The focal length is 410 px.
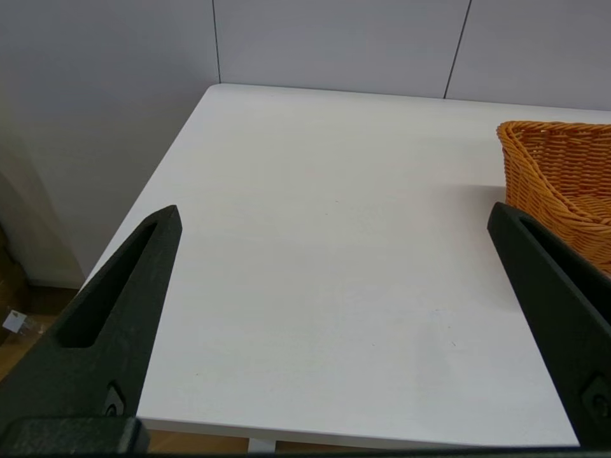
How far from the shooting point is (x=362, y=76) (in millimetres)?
702

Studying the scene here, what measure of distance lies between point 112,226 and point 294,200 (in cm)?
65.8

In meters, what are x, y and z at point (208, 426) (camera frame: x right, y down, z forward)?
(-0.067, 0.136, 0.280)

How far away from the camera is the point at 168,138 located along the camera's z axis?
31.37 inches

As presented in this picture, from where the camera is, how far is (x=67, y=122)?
782 mm

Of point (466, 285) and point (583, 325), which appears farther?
point (466, 285)

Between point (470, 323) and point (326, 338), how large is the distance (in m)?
0.127

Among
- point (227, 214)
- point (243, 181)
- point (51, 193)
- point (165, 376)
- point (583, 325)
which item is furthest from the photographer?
point (51, 193)

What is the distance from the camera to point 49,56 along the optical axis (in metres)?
0.698

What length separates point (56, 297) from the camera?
3.891ft

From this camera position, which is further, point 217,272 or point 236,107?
point 236,107

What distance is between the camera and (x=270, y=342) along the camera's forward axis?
1.083 ft

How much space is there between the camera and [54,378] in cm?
6.6

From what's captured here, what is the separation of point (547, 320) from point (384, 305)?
0.276 metres

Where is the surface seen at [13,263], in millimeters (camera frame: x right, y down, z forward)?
(-766, 91, 1077)

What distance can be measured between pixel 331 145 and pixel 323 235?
18.9cm

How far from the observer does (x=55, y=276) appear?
1.132 meters

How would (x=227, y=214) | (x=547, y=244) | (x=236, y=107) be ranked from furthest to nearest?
(x=236, y=107) > (x=227, y=214) > (x=547, y=244)

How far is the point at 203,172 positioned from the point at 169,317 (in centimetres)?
21.9

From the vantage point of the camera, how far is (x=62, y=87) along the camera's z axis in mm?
735

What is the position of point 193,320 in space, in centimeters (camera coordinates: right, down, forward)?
(-9.4, 7.6, 34.3)

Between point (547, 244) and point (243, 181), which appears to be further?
point (243, 181)

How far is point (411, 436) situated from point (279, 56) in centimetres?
60.5
